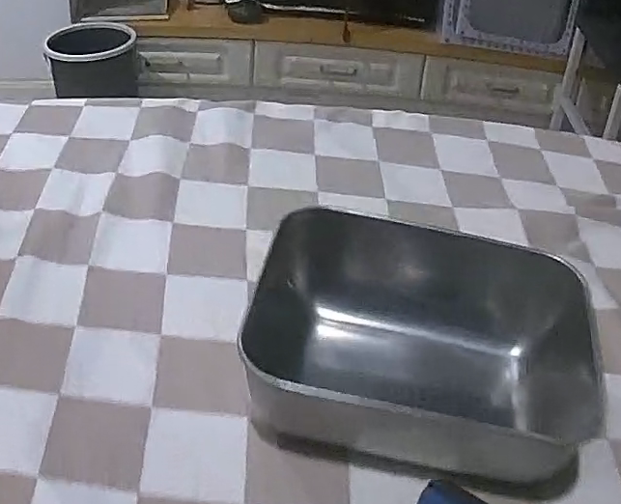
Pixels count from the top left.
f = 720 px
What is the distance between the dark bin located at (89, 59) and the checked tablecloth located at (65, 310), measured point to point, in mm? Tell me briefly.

Roughly 1503 millimeters in a straight line.

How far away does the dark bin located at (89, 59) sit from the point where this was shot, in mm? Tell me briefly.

About 1663 millimeters.

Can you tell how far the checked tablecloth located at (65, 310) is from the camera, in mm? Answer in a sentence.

The camera is 309 millimeters from the checked tablecloth located at (65, 310).

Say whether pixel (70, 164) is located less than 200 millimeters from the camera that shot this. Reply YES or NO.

NO

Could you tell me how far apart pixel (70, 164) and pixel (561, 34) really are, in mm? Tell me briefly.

About 1769 millimeters.

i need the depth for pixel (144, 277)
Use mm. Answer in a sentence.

That's 333 millimeters.

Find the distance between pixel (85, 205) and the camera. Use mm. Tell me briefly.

Looks like 371 millimeters.

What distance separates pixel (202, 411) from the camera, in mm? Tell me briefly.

Close to 275 millimeters.

